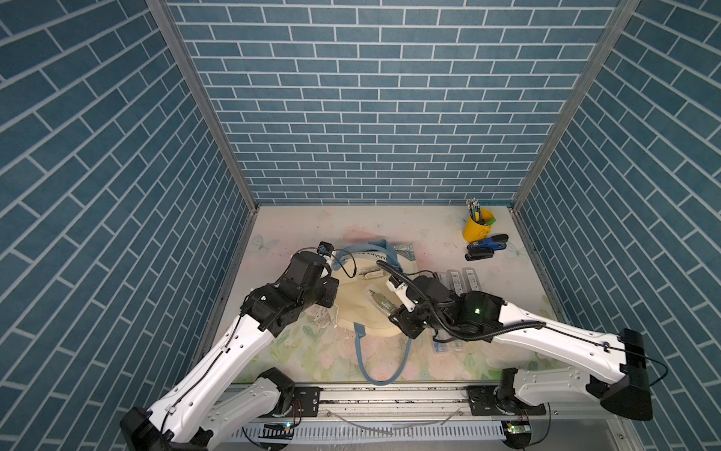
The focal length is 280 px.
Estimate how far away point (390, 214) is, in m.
1.23
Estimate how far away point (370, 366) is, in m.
0.81
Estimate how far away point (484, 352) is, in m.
0.84
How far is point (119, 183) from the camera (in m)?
0.61
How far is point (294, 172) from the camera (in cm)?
114.3
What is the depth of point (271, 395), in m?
0.61
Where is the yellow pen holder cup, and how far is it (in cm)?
(473, 232), 104.6 cm
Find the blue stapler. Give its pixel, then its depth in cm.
(498, 241), 107.2 cm
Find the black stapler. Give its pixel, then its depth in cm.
(474, 253), 104.8 cm
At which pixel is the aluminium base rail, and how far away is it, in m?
(364, 417), 0.737 m
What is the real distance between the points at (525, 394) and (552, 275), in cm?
58.5
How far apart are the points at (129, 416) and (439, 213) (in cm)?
111.3
